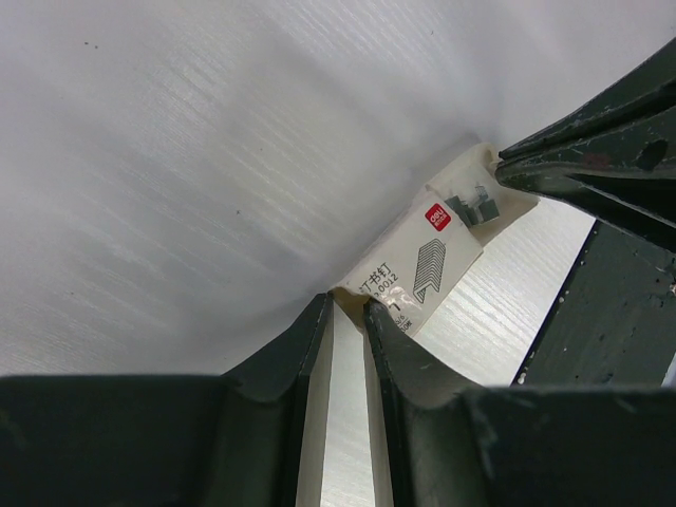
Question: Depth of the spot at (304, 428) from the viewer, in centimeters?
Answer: 7

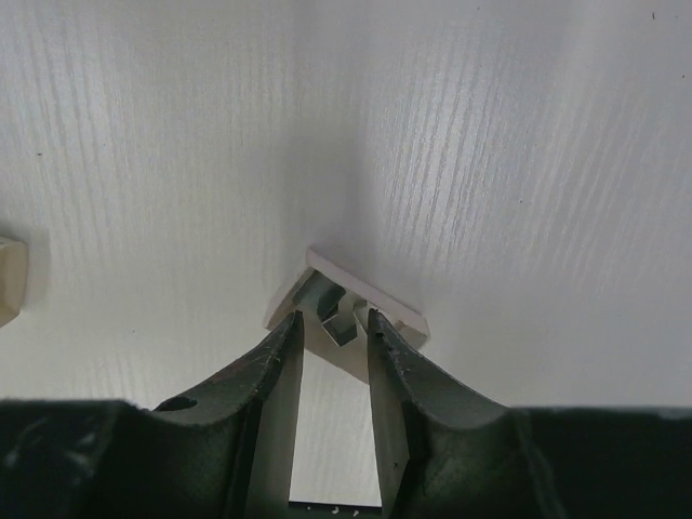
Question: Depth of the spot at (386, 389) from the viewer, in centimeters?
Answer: 9

